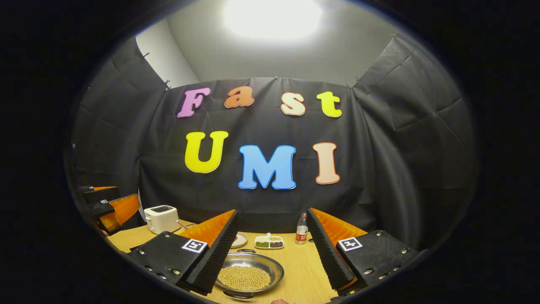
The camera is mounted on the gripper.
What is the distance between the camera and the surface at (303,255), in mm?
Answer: 454 millimeters
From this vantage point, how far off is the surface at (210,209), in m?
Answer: 0.763 meters
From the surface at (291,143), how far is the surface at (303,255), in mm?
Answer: 758 millimeters
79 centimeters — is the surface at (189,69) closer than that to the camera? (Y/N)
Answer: N
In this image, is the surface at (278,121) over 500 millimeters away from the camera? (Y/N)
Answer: Y
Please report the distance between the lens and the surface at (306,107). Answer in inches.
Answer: 39.5 inches
